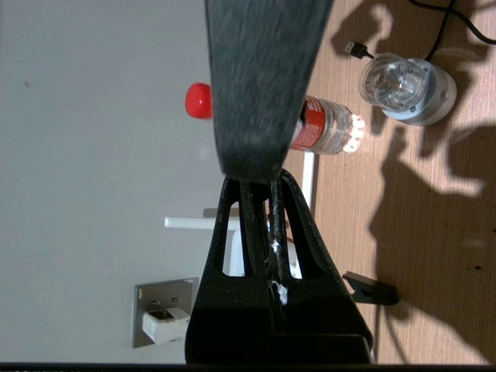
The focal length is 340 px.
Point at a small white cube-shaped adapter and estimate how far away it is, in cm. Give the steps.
Pixel: (165, 322)
Endpoints: (163, 309), (169, 341)
Size in the image = √((169 - 163)² + (341 - 309)²) = 33 px
Real size ≈ 4.4 cm
Depth = focal length × real size / size in the image = 340 × 4.4 / 33 = 45.3 cm
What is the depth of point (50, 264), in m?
0.423
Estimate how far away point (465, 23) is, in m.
0.344
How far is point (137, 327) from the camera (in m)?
0.488
